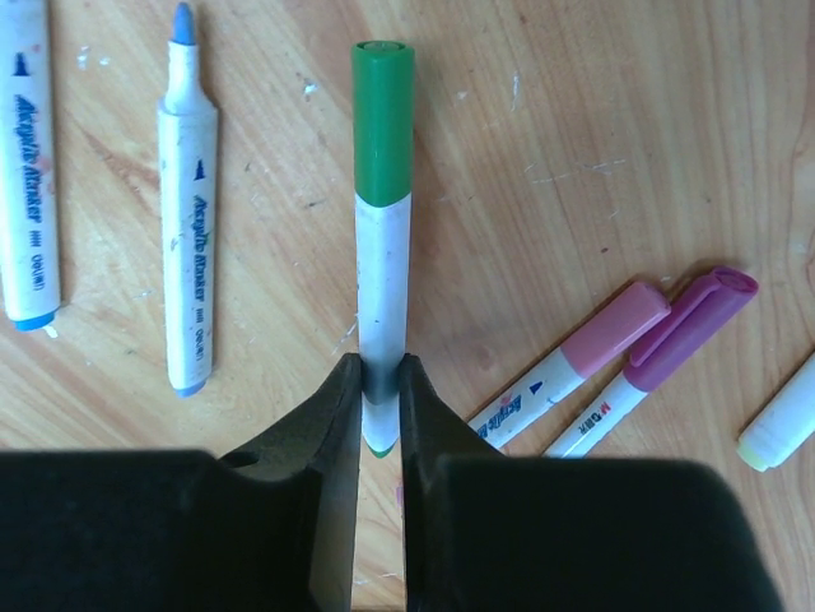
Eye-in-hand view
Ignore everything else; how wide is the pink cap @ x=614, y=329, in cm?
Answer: About 1.2cm.
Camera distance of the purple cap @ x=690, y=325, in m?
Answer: About 0.133m.
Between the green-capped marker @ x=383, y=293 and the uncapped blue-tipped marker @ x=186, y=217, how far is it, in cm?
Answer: About 5.2cm.
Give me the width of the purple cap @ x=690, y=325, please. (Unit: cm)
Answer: About 1.3cm.
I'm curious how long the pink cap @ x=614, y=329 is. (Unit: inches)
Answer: About 1.2in.
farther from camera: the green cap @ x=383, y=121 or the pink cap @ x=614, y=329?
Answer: The pink cap.
